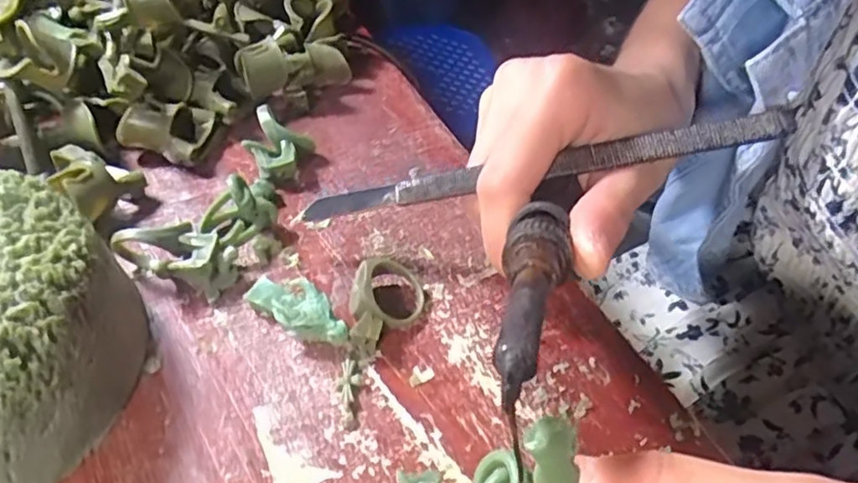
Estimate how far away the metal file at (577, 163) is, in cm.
21.4
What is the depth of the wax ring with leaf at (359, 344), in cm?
21.4
